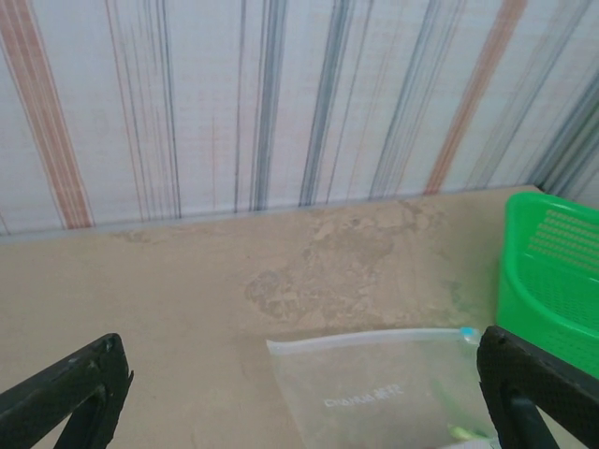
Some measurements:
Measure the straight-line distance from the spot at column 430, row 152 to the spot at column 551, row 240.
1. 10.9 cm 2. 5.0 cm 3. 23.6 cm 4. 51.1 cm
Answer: 3.
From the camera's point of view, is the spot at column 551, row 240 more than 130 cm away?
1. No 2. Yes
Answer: 1.
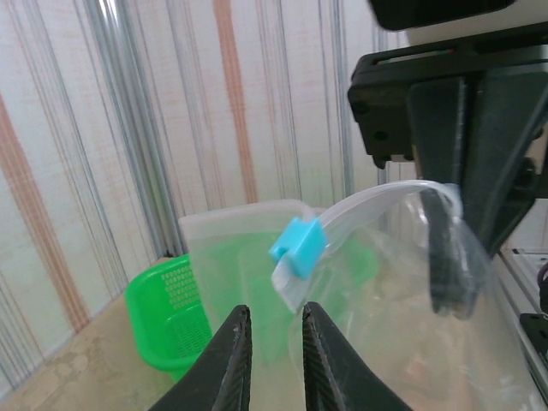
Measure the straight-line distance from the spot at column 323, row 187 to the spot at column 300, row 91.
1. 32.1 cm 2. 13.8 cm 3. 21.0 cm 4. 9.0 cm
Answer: 3.
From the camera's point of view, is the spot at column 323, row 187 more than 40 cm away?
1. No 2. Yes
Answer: 2.
